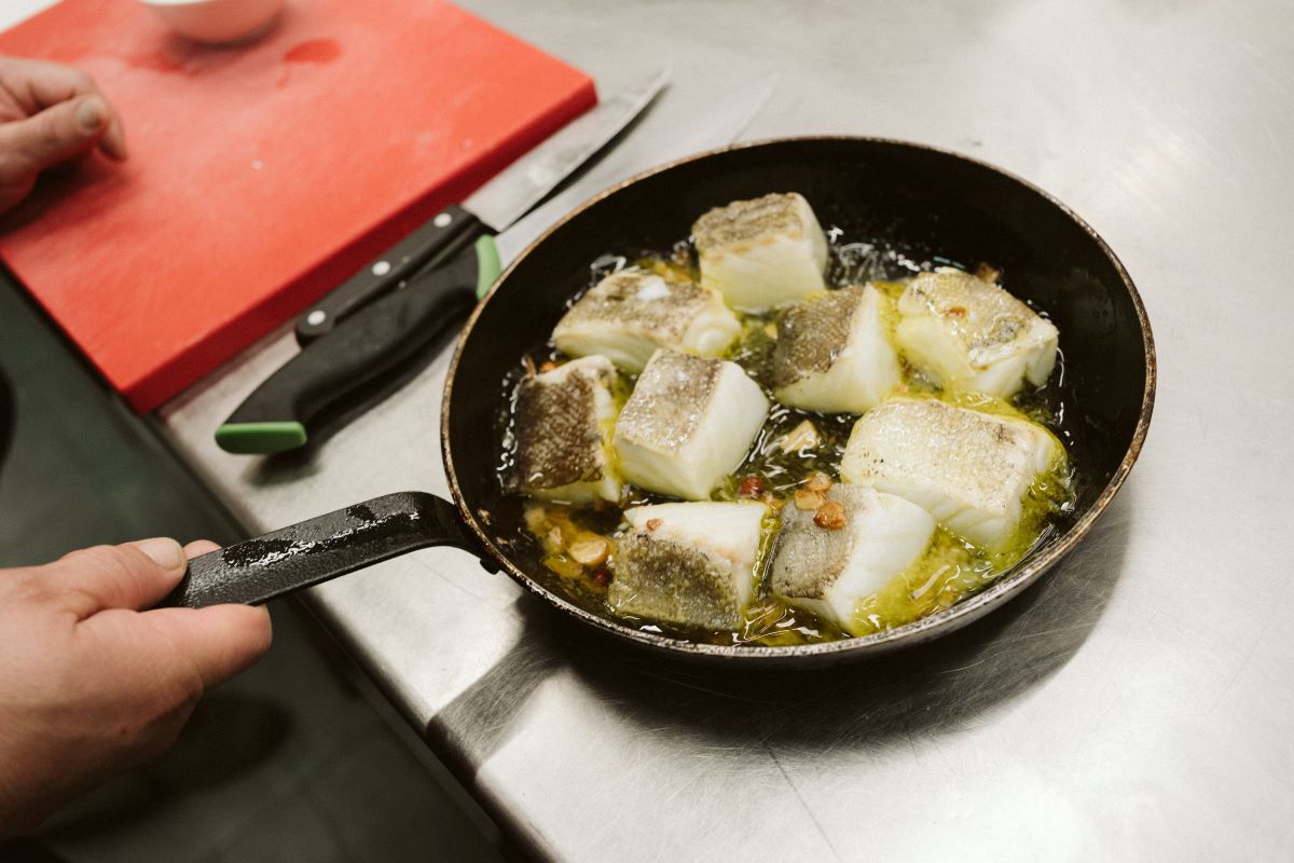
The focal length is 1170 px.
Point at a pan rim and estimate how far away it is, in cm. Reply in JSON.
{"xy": [859, 642], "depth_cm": 38.2}
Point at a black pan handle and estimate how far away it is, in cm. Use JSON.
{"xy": [322, 549], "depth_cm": 41.3}
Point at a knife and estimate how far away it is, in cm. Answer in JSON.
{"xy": [449, 286], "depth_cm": 57.8}
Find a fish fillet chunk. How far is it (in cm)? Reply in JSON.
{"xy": [952, 463], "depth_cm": 43.9}
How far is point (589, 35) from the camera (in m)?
0.77
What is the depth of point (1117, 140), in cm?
60.9
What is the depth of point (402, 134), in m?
0.69
